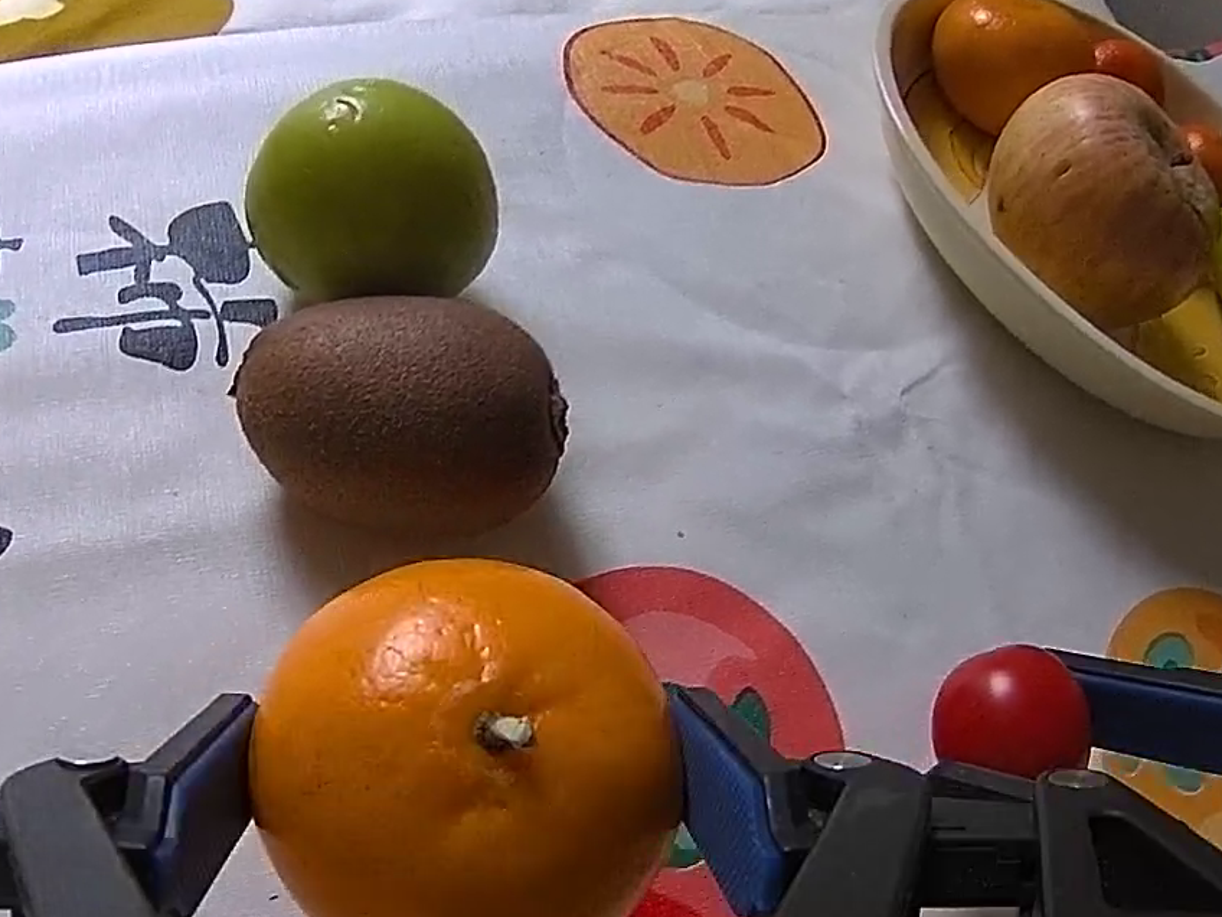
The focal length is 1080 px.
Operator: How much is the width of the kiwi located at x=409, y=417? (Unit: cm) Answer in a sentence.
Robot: The physical width of the kiwi located at x=409, y=417 comes out to 6.5 centimeters.
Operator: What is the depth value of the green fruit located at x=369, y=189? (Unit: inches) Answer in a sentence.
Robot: The distance between the lens and the green fruit located at x=369, y=189 is 8.6 inches.
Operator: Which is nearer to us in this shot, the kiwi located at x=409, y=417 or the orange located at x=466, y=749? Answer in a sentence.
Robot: Between the kiwi located at x=409, y=417 and the orange located at x=466, y=749, the lens is nearest to the orange.
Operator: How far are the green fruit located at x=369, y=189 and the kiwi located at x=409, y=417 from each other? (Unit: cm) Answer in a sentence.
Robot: The estimated distance from the kiwi located at x=409, y=417 to the green fruit located at x=369, y=189 is 5.2 centimeters.
